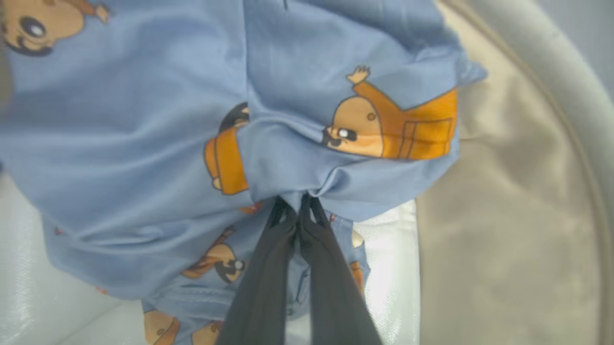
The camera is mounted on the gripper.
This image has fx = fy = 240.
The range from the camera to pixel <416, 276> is 13.8 centimeters.
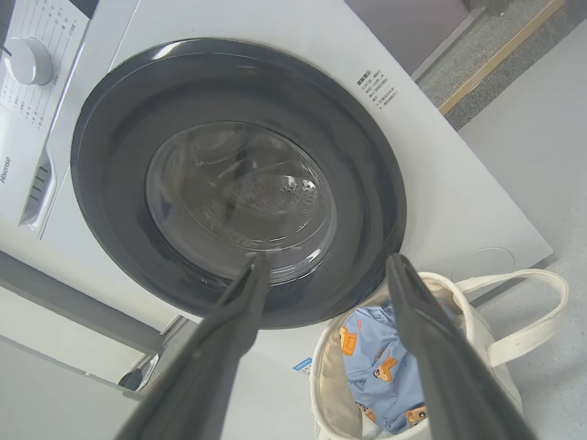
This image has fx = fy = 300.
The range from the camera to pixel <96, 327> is 188.4 centimeters.
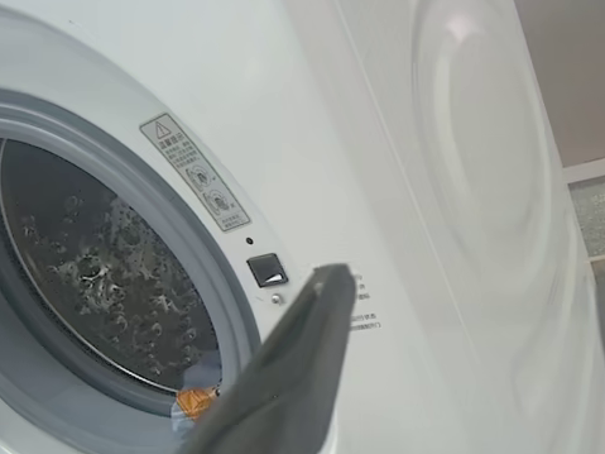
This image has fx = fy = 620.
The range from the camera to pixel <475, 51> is 52.1 centimeters.
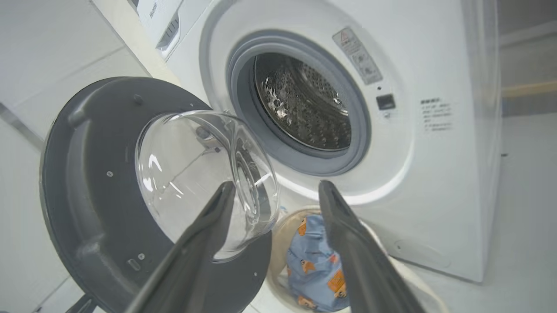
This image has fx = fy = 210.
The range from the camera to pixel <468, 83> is 21.9 centimeters.
